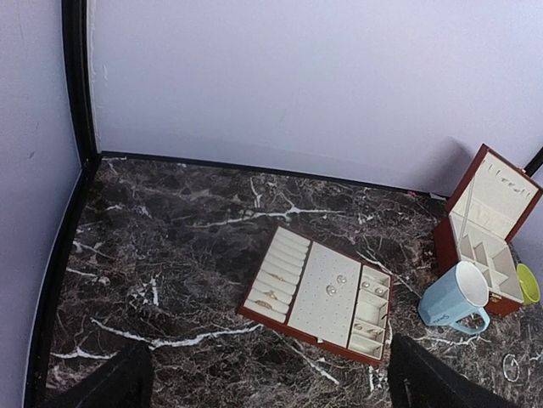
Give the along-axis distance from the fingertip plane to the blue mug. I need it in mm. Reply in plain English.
Projected onto the approach axis, the distance from the fingertips to the blue mug comes to 200 mm.

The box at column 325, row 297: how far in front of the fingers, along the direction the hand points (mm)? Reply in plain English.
Along where the gripper points, the separation between its tips and the box at column 325, row 297 is 239 mm.

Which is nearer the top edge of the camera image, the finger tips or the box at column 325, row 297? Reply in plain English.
The box at column 325, row 297 is nearer the top of the camera image than the finger tips.

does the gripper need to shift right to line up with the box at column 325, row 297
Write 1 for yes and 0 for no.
1

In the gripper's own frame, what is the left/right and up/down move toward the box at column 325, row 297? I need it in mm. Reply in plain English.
The in-plane displacement from the gripper axis to the box at column 325, row 297 amounts to 81 mm to the right and 187 mm down.

